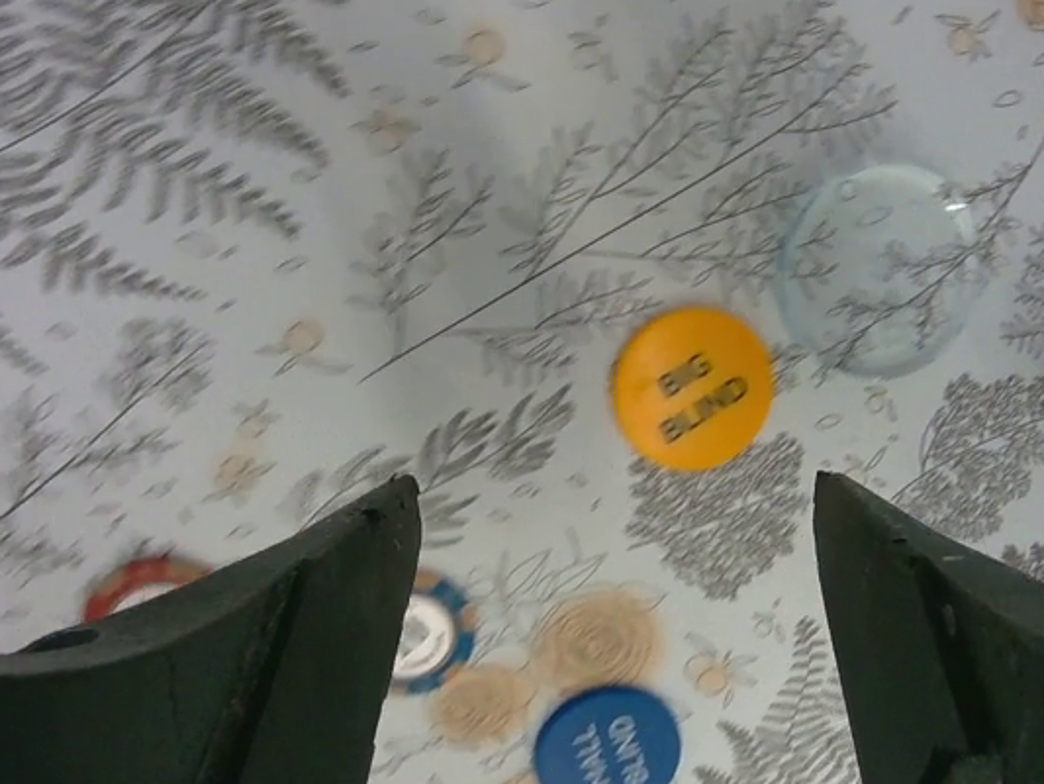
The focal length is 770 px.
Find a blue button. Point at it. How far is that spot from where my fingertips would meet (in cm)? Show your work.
Where the fingertips would meet: pixel (614, 498), depth ≈ 14.9 cm
Blue button: pixel (610, 745), depth ≈ 24.8 cm
Ahead = object depth - fingertip depth = 24.8 - 14.9 = 9.9 cm
Right of the fingertips ≈ -0.3 cm
Down from the fingertips ≈ 9.4 cm
Total distance = sqrt(ahead^2 + right^2 + down^2) = sqrt(9.9^2 + (-0.3)^2 + 9.4^2) = 13.7 cm
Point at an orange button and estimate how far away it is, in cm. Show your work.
Position in the image: (694, 375)
Opposite edges: (692, 308), (692, 469)
Size in pixels = 469 - 308 = 161 px
True size ≈ 4.8 cm
Distance from the camera = focal length * true size / size in pixels = 770 * 4.8 / 161 = 23.0 cm
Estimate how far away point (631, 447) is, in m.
0.229
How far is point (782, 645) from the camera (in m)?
0.257
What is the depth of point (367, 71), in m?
0.190
